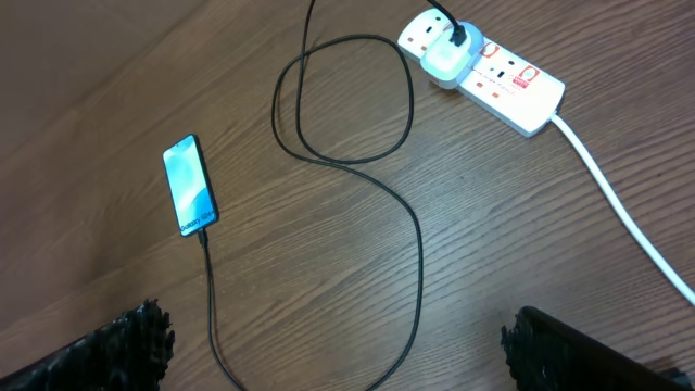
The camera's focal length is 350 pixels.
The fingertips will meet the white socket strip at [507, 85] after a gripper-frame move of 18.0 cm to the right, 1.9 cm up and 33.7 cm forward.
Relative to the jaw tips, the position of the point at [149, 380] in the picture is lower.
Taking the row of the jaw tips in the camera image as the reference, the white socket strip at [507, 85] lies above it.
